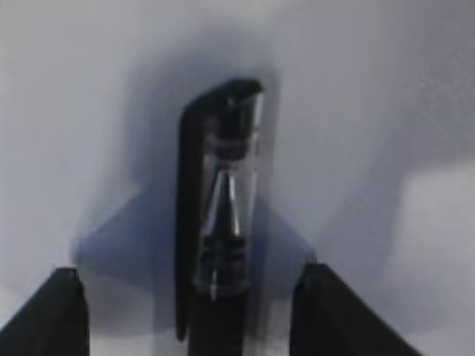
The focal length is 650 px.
> To line the hand up with the capped pen, how far left or right, and how far up or down? Answer in a sentence.
Translate 6 mm to the right and 11 mm up.
